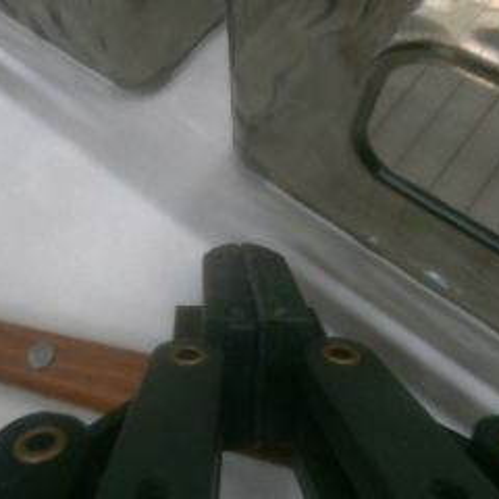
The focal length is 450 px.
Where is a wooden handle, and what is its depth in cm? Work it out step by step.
Pixel: (82, 371)
Opposite edges: (13, 383), (26, 326)
Apparent size = sqrt((26 - 13)**2 + (383 - 326)**2) = 58 px
Physical size ~ 1.3 cm
Distance from the camera = focal length * physical size / apparent size = 450 * 1.3 / 58 = 10.1 cm
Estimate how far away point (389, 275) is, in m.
0.111
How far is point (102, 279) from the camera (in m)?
0.119
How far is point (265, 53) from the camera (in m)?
0.084
